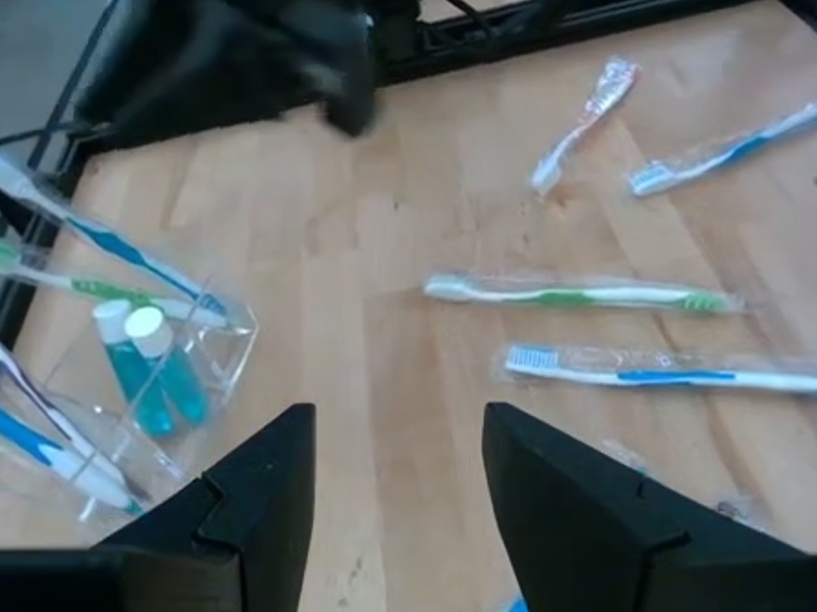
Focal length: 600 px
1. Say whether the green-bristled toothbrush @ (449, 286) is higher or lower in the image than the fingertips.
higher
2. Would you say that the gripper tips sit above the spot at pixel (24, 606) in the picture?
yes
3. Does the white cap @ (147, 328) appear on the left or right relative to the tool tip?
left
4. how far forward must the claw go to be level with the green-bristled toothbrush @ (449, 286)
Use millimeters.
311 mm
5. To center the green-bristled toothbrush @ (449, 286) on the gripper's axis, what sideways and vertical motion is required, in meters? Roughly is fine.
0.07 m to the right / 0.07 m down
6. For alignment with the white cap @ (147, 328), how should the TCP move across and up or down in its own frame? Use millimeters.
122 mm to the left / 65 mm down
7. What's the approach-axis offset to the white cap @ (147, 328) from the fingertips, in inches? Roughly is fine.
9 in
